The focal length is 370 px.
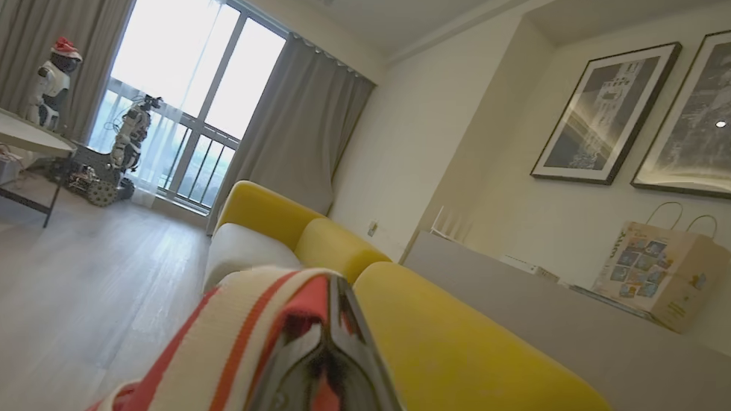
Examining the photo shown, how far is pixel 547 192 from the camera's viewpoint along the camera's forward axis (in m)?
1.851

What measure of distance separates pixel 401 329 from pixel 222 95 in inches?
123.53

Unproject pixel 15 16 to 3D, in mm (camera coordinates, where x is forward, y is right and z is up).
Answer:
(2441, -2556, 1398)

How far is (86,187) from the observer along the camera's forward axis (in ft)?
8.699

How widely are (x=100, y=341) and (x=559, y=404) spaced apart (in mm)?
1426

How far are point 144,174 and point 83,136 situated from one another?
58.0 centimetres

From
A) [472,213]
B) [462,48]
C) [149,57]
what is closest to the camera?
[472,213]

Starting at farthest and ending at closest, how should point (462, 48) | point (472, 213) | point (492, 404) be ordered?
point (462, 48), point (472, 213), point (492, 404)

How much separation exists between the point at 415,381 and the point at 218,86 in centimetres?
336.3

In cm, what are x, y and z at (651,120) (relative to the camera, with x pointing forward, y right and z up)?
(160.1, 112.7, 33.4)

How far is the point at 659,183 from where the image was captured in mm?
1437

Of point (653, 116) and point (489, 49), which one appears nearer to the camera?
point (653, 116)

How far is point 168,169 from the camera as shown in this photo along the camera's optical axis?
3441 mm

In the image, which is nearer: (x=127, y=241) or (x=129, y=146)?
(x=127, y=241)

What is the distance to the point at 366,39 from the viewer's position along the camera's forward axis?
3720 millimetres

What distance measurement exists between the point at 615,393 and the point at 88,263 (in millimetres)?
2140

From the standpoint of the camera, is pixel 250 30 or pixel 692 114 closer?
pixel 692 114

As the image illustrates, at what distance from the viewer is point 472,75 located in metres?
2.377

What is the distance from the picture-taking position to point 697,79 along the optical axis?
1.508 m

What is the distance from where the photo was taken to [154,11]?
3.171 meters

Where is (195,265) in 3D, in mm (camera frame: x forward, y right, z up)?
(2386, -1159, -406)

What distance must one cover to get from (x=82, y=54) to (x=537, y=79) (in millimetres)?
3323

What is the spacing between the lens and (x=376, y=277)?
160.3 cm
